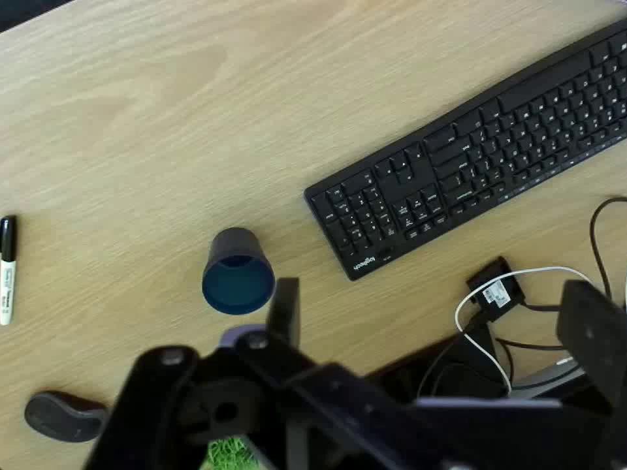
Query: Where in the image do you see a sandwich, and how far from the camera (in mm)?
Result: I don't see the sandwich anywhere in the frame.
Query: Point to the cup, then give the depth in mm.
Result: x=238, y=271, 524 mm
